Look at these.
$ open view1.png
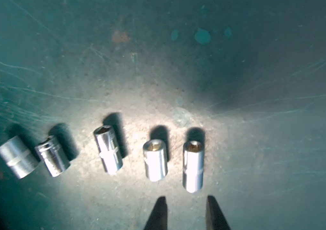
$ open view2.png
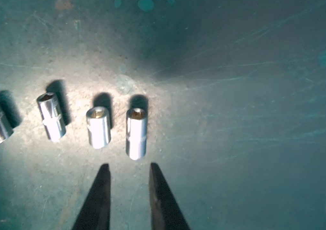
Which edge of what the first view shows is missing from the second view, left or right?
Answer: left
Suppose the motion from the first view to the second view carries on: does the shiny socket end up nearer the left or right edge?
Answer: left
